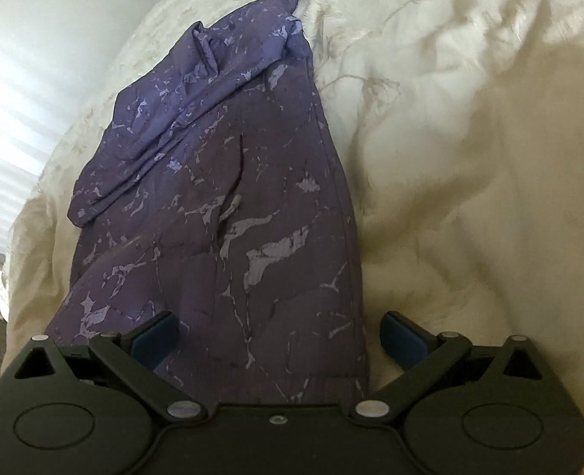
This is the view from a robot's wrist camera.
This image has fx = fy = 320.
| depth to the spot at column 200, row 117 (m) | 0.30 |
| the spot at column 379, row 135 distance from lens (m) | 0.18 |
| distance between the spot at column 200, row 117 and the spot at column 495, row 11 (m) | 0.28 |
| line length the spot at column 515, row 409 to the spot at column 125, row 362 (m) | 0.09 |
